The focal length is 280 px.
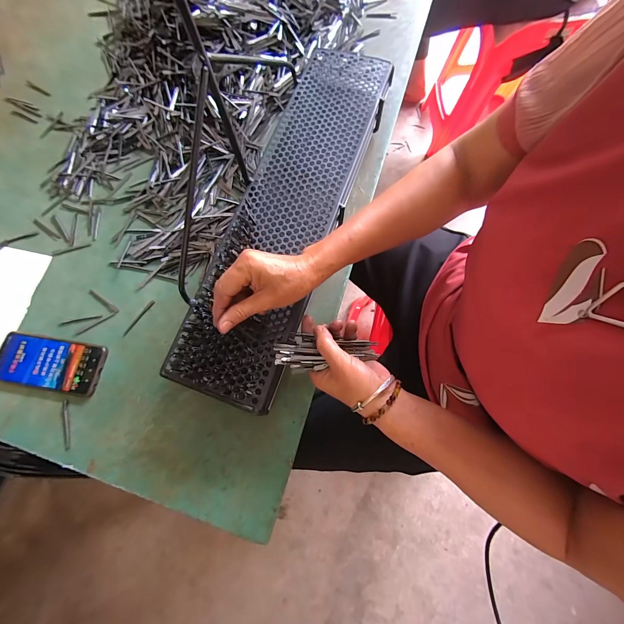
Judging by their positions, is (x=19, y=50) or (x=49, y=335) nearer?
(x=49, y=335)

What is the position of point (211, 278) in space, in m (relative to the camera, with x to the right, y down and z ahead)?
(-0.136, -0.046, 0.376)

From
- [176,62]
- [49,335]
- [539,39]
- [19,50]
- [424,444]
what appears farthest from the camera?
[539,39]

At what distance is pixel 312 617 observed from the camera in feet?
2.709

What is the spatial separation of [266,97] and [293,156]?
0.704ft

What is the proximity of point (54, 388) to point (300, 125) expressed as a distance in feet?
1.822

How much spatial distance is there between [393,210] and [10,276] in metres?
0.630

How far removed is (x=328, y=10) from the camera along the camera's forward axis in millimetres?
586

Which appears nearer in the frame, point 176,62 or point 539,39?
point 176,62

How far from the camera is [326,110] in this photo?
1.510ft

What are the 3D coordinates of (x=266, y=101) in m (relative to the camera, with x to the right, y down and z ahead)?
(-0.089, -0.414, 0.546)

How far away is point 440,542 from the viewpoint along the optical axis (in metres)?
0.863

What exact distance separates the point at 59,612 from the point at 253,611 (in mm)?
573

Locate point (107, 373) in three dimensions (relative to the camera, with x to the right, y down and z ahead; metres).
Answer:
(-0.310, 0.094, 0.421)

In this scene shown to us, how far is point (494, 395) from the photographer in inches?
10.09

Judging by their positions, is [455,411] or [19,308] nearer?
[455,411]

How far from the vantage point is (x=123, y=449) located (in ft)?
1.285

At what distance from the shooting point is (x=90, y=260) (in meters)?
0.477

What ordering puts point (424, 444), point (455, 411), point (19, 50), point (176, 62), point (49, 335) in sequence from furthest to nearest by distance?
point (19, 50) > point (176, 62) > point (49, 335) > point (455, 411) > point (424, 444)

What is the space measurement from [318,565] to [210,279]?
97.0cm

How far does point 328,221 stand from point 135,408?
1.291 feet

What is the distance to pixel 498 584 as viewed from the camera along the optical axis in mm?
824

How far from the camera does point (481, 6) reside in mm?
777
